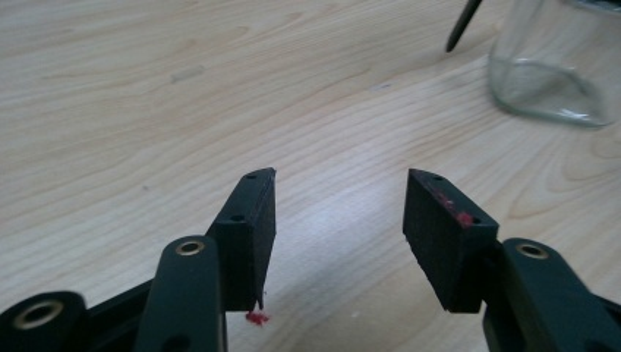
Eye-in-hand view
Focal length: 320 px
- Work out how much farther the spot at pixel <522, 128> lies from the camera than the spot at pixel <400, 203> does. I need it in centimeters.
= 3.5
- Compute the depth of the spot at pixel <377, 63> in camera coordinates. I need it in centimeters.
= 22.5
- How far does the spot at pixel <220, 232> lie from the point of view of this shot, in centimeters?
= 7.1
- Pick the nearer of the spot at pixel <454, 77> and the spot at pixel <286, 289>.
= spot at pixel <286, 289>
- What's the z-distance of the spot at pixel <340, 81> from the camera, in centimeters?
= 21.0
